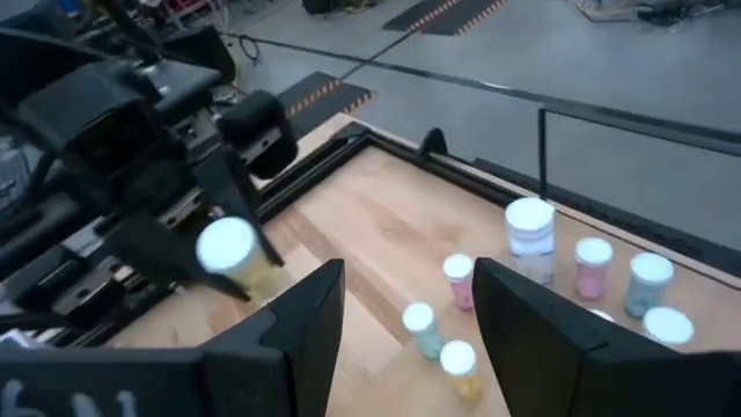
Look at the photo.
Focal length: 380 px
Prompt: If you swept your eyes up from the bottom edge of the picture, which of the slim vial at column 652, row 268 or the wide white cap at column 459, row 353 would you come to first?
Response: the wide white cap

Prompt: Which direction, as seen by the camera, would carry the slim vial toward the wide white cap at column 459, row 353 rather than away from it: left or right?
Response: left

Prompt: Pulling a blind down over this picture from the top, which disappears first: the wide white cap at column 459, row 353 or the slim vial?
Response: the slim vial

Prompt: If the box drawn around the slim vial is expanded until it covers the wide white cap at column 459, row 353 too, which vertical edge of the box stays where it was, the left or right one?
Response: right

